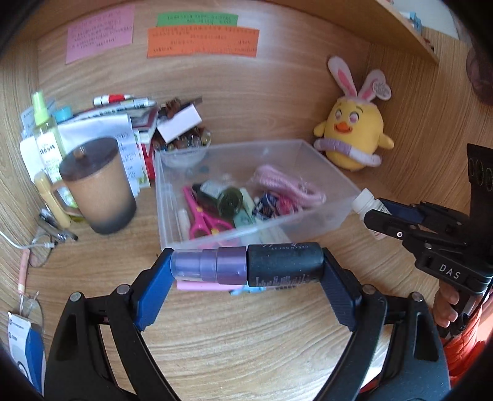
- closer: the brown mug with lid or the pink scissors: the brown mug with lid
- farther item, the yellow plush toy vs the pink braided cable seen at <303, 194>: the yellow plush toy
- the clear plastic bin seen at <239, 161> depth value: 12 inches
